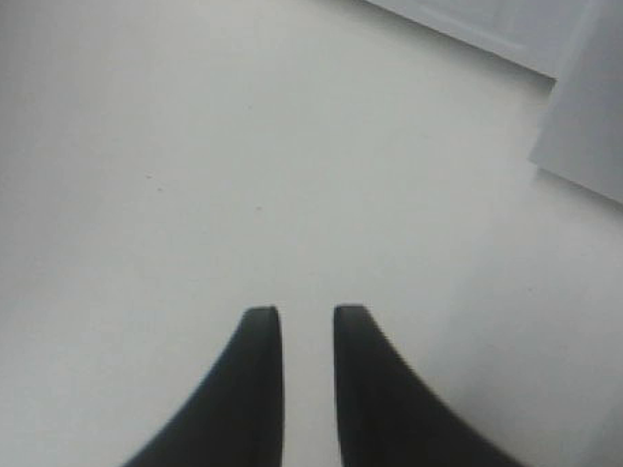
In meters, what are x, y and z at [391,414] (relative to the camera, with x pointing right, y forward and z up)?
(0.010, 0.084, -0.022)

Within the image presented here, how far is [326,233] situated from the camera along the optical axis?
0.788 ft

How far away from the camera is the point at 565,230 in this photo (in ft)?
0.769

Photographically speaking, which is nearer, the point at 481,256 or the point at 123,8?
the point at 481,256

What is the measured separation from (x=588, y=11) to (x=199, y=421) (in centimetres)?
12.9

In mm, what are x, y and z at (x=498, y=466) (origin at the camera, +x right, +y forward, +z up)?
(19, 73, -24)

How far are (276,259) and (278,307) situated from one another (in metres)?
0.017

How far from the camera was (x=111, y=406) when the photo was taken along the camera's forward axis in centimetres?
22.5

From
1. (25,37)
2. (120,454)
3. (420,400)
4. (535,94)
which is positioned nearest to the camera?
(420,400)

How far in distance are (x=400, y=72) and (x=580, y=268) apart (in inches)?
3.80

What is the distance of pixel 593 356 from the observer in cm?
22.0

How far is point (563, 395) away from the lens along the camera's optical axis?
217 millimetres

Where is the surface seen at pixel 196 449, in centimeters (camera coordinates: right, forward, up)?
(-1.3, 7.7, -2.4)

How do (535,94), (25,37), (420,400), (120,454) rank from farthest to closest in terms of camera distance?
1. (25,37)
2. (535,94)
3. (120,454)
4. (420,400)

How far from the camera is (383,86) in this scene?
0.259 meters

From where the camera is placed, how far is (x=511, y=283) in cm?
22.9

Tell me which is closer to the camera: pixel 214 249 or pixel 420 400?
pixel 420 400

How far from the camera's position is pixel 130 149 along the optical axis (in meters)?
0.259

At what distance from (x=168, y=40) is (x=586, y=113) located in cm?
16.8

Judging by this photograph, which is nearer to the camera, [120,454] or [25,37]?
[120,454]

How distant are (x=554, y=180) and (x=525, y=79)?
0.042 meters

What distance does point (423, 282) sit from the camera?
23.2cm

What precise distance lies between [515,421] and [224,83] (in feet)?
0.521
